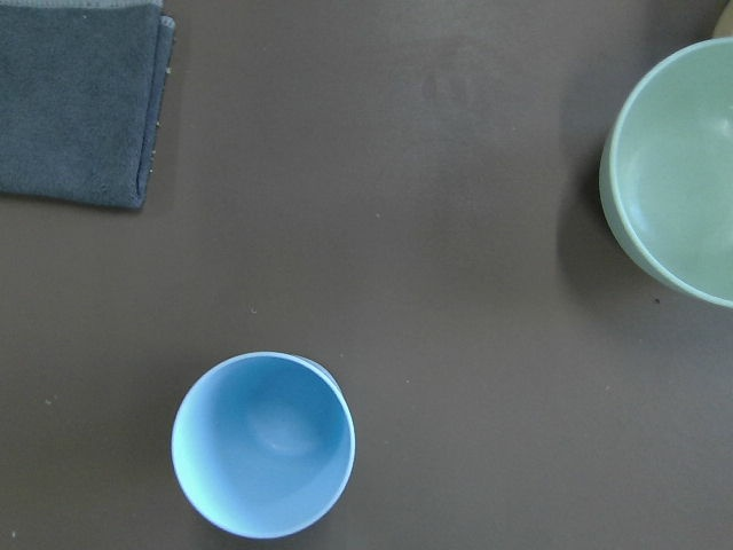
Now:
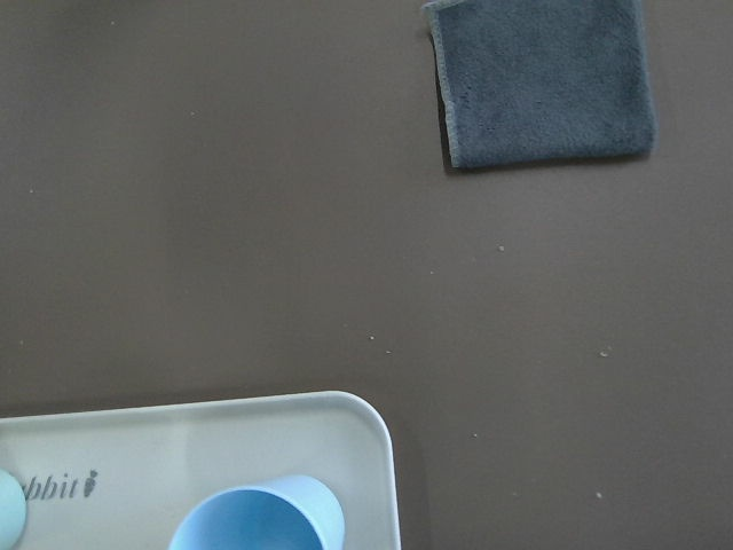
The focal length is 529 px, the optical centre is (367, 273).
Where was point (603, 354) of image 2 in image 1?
[44, 400]
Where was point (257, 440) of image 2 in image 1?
out of view
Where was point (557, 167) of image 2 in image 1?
[49, 205]
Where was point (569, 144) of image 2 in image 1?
[48, 186]
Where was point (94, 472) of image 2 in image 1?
out of view
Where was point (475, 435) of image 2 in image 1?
out of view
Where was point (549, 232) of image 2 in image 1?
[25, 270]
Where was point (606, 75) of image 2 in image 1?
[105, 118]
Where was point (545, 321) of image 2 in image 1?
out of view
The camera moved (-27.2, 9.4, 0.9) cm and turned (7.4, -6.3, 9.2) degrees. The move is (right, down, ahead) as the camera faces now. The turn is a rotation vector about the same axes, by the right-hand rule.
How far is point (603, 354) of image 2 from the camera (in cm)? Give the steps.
Same point in image 1: (44, 400)
Lens distortion: small
Without the rotation = (44, 400) rotated by (-7.4, 6.3, -9.2) degrees = (136, 511)
Parallax in x = 136 − 603 = -467 px
Pixels from centre = 136 − 367 = -231 px
Depth = (focal length × move right − pixels from centre × move ahead) ÷ parallax = (529 × (-27.2) − (-231) × 0.9) ÷ (-467) = (-14388.8 − (-207.9)) ÷ (-467) = -14180.9 ÷ (-467) = 30.4 cm
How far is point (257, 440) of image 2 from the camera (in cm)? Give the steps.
Same point in image 1: out of view, so can't triangulate
Depth by eye ≈ 32.1 cm
